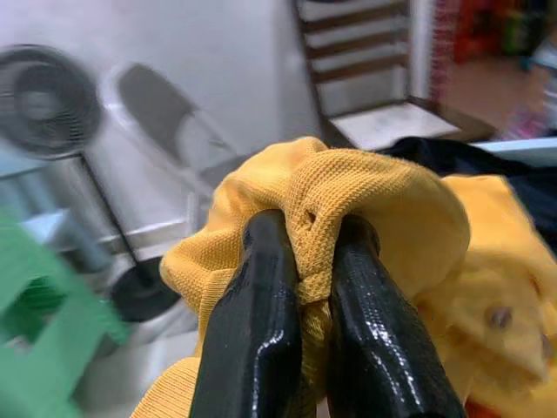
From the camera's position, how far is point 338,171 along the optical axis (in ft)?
0.252

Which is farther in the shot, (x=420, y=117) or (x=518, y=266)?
(x=420, y=117)

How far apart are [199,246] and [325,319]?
6.1 cm

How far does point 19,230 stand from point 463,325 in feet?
3.364

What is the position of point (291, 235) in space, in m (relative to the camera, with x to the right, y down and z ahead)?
(0.003, 0.006, 0.076)

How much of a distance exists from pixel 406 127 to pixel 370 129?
0.328 feet

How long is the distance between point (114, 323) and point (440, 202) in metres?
1.170

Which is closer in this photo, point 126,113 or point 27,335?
point 126,113

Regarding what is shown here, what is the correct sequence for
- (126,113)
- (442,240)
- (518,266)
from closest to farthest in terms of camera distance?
(442,240) → (518,266) → (126,113)

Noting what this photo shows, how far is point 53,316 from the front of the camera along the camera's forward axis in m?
0.905

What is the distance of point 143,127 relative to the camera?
2.166 ft

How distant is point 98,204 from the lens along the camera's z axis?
1067 mm

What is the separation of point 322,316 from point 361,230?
2.0 cm

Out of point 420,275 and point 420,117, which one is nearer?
point 420,275

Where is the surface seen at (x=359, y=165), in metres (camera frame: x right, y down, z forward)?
(0.018, -0.010, 0.078)

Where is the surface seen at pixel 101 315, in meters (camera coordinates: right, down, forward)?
(-0.516, 0.311, 1.033)

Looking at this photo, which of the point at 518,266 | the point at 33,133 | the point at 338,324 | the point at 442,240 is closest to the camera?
the point at 338,324

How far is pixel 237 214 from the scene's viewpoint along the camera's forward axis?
115 millimetres

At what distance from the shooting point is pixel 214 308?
0.215 feet

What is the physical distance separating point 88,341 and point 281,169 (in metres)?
1.083

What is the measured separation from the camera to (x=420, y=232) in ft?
0.318

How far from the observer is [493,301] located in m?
0.135

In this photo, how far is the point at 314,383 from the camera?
67 mm
